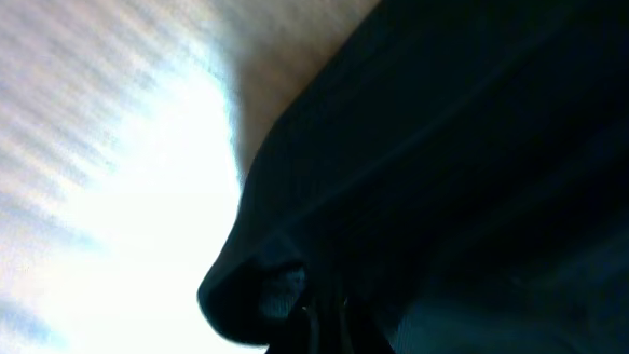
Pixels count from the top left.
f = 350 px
Operator: For this image, determine the depth of point (259, 242).
Robot: 9.2 centimeters
Operator: Find out if point (333, 104) is farther than 4.5 centimeters from the camera
(yes/no)
Robot: yes
Operator: Compute the depth of point (112, 139) in camera coordinates.
Robot: 8.6 centimeters
